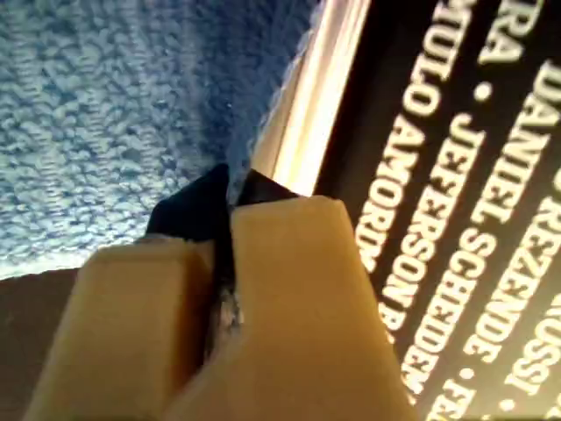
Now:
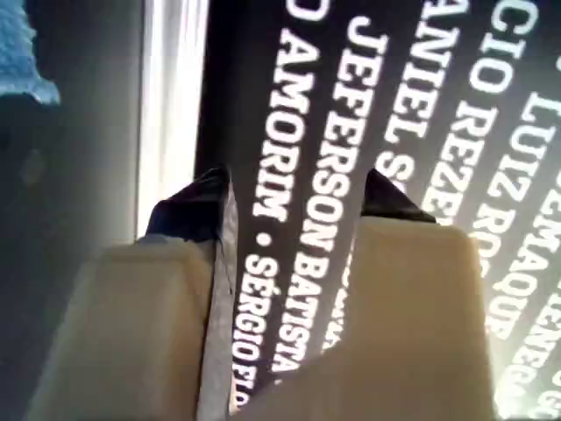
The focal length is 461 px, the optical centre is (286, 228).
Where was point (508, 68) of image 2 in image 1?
out of view
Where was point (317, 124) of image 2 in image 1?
[413, 195]
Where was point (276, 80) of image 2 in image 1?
[385, 154]
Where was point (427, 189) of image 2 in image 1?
[506, 269]
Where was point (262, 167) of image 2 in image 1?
[360, 223]
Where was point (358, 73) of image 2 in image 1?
[455, 159]
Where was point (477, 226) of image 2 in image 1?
[548, 312]
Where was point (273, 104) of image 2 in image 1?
[379, 173]
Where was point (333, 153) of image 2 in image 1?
[423, 222]
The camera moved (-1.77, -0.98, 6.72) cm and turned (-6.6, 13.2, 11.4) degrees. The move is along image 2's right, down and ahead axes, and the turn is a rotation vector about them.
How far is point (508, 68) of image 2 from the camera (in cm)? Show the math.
Same point in image 1: out of view, so can't triangulate
Depth by eye ≈ 30.6 cm
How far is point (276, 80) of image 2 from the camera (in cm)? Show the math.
Same point in image 1: (385, 154)
Lens distortion: small
Without the rotation = (385, 154) rotated by (6.6, -13.2, -11.4) degrees = (257, 92)
Parallax in x = 257 − 276 = -19 px
Pixels from centre = 257 − 286 = -29 px
Depth = (focal length × move right − pixels from centre × move ahead) / parallax = (461 × (-1.77) − (-29) × 6.72) / (-19) = (-815.97 − (-194.88)) / (-19) = -621.09 / (-19) = 32.7 cm
